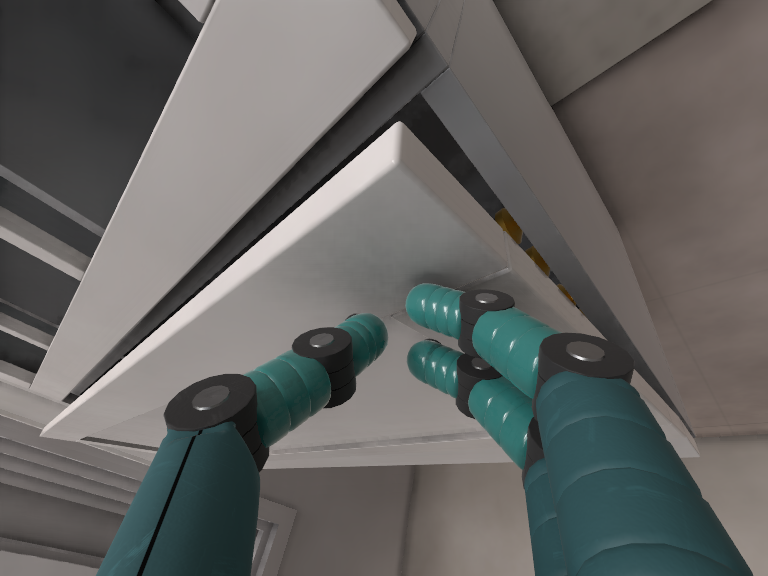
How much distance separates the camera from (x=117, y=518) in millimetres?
949

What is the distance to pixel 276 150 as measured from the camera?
16.5cm

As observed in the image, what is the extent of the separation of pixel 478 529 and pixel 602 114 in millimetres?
1369

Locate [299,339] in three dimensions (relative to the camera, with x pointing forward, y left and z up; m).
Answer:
(0.107, 0.026, -0.016)

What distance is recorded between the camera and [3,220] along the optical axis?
270mm

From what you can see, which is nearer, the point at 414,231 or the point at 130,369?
the point at 414,231

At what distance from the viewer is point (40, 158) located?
28.4 centimetres

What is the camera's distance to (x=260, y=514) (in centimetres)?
104.8

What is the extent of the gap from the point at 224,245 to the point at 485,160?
19.6 cm

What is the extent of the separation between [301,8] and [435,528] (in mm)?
1639

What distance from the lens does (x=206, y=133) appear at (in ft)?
0.544

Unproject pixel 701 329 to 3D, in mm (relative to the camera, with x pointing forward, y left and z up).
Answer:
(668, -621, -81)

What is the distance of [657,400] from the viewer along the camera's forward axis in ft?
0.814

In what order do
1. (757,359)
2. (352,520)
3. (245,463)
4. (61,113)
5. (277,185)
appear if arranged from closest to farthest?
(245,463)
(277,185)
(61,113)
(757,359)
(352,520)

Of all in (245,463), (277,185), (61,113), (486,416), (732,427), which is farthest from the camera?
(732,427)

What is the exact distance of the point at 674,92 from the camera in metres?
0.398

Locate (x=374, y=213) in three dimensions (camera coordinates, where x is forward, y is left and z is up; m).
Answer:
(0.100, 0.003, 0.022)

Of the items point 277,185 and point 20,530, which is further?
point 20,530

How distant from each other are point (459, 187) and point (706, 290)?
72.9cm

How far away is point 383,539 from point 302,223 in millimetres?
1586

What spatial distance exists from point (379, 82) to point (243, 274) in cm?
10.3

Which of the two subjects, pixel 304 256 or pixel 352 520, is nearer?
pixel 304 256

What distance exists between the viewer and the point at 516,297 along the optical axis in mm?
131
